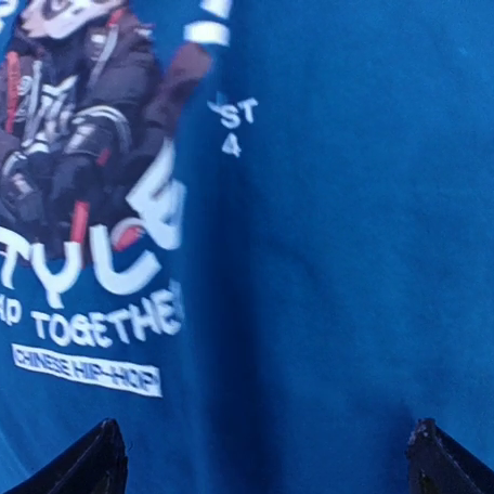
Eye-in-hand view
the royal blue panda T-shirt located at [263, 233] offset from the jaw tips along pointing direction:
3.9 centimetres
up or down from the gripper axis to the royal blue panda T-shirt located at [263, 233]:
up
